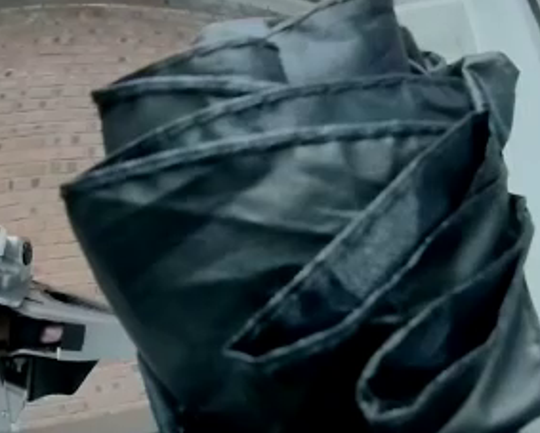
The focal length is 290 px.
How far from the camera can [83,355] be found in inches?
7.16

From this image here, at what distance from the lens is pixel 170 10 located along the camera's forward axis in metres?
1.434

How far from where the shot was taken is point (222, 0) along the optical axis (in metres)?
1.544

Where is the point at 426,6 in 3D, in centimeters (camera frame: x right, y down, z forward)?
(51.2, -78.6, 83.7)

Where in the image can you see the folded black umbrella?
(323, 319)

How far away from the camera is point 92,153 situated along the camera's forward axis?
1232 mm

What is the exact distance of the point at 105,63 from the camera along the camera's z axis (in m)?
1.294

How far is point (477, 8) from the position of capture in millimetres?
839

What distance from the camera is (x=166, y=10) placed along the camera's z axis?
1.425 m

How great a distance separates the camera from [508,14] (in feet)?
2.512
